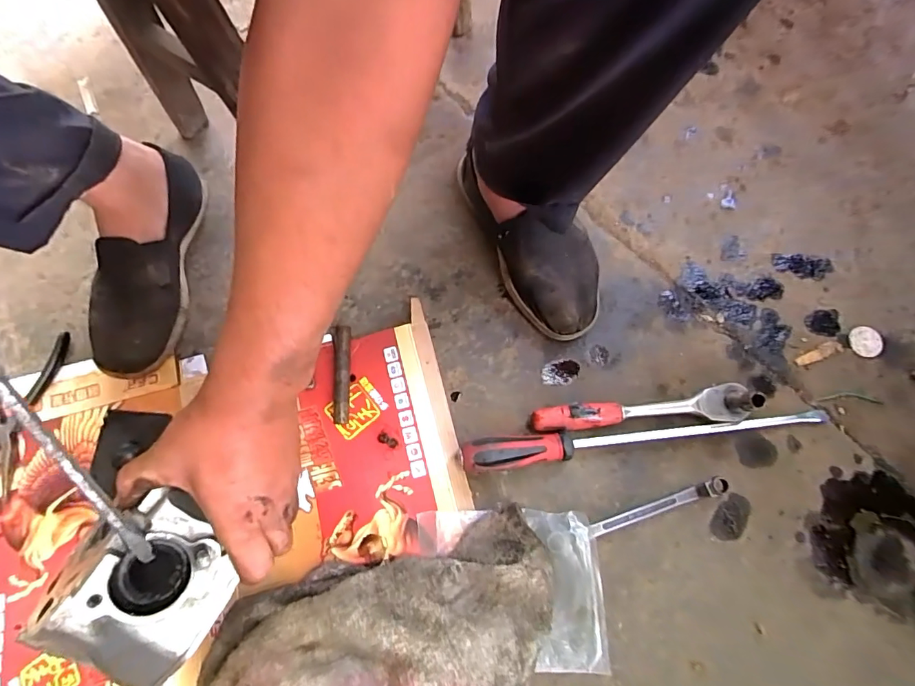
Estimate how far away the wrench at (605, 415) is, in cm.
48.8
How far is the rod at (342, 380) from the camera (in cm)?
50.5
